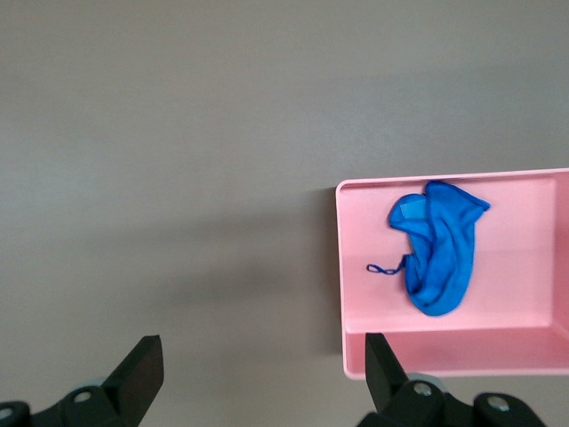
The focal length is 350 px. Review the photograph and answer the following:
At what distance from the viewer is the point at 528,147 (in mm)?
460

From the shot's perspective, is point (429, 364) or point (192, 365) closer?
point (429, 364)

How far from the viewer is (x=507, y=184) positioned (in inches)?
18.42

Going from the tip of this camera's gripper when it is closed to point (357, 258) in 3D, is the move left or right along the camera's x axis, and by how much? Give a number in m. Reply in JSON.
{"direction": "right", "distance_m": 0.113}

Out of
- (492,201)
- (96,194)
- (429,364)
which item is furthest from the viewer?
(96,194)

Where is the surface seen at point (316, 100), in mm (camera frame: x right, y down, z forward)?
(41, -157, 469)

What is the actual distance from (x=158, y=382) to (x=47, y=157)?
1.603ft

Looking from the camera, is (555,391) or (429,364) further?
(555,391)

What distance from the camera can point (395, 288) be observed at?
497 mm

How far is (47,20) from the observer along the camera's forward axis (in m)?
0.48

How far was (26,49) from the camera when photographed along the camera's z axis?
0.48m

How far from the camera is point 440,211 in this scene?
462 mm

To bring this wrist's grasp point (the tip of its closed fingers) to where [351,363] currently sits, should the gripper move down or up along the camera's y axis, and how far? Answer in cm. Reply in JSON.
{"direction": "down", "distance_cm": 13.4}

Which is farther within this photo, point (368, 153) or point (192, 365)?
point (192, 365)

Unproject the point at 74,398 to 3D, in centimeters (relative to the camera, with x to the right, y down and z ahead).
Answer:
(-6.4, 5.5, 10.2)

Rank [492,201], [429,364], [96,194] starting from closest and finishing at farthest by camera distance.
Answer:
[429,364], [492,201], [96,194]

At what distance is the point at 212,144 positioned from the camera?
1.591ft

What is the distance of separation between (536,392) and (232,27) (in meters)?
0.68

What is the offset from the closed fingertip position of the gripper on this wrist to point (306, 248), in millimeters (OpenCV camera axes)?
(39, -11, 332)

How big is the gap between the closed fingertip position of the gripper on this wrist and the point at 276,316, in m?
0.36

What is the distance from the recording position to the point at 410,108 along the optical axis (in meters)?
0.46

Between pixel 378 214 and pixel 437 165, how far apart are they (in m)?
0.10

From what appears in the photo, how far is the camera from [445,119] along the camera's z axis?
0.46 metres

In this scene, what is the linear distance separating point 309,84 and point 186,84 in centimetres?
17.2

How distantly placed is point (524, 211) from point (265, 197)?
14.20 inches

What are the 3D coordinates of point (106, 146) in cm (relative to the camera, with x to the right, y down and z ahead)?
(-26.1, -9.9, 49.4)

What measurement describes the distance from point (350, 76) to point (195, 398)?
53.4 centimetres
